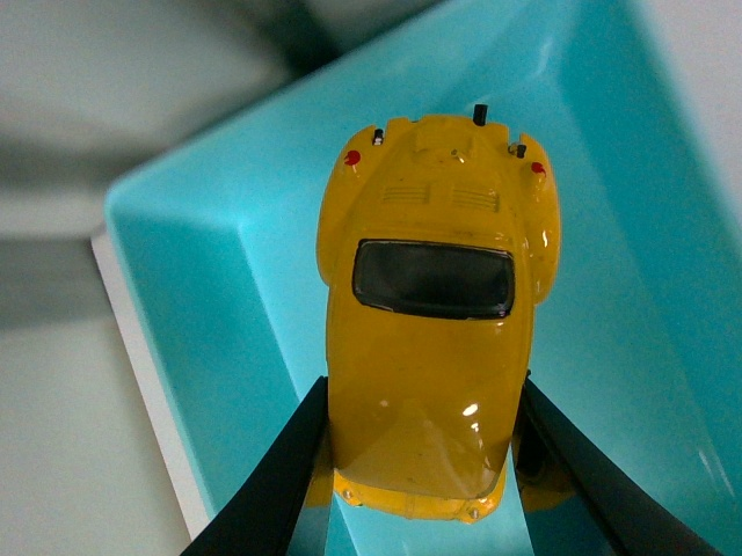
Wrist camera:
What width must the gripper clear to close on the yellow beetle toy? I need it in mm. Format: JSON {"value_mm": 34}
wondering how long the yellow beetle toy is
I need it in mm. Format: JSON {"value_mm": 77}
